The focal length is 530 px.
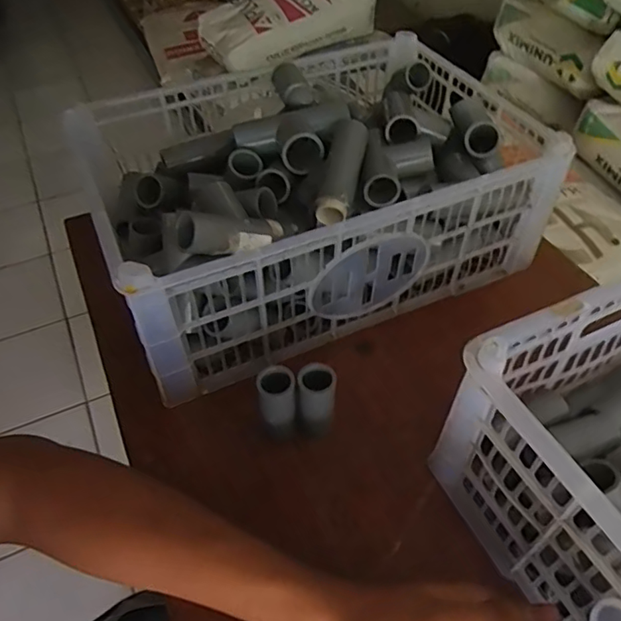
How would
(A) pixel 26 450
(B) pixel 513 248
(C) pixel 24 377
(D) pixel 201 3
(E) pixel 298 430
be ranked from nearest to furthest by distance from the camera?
(A) pixel 26 450
(E) pixel 298 430
(B) pixel 513 248
(C) pixel 24 377
(D) pixel 201 3

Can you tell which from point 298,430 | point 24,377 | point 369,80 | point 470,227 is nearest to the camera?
point 298,430

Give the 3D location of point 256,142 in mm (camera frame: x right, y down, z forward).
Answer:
(-53, -165, 520)

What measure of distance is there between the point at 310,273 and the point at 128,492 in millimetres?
211

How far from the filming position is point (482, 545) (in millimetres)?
381

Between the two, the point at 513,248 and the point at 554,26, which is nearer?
the point at 513,248

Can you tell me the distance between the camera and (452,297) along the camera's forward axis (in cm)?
53.7

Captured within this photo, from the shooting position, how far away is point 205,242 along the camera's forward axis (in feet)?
1.335

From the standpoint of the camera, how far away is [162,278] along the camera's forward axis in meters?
0.356

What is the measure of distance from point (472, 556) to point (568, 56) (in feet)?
3.813

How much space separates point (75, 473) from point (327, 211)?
280mm

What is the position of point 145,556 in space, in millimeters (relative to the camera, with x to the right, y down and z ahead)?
(-103, 154, 332)

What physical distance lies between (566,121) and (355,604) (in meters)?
1.290

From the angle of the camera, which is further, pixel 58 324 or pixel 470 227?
pixel 58 324

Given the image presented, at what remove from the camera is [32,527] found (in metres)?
0.346

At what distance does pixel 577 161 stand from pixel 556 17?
33.4 centimetres

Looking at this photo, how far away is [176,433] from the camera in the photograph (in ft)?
1.428

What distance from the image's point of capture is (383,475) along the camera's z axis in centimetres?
42.0

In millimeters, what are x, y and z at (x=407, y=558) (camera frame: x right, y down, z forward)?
(68, 176, 375)

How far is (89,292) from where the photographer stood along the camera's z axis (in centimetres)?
50.9

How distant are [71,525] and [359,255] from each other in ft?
0.941

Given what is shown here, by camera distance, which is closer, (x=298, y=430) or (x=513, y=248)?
(x=298, y=430)

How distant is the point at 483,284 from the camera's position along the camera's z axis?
0.561 meters
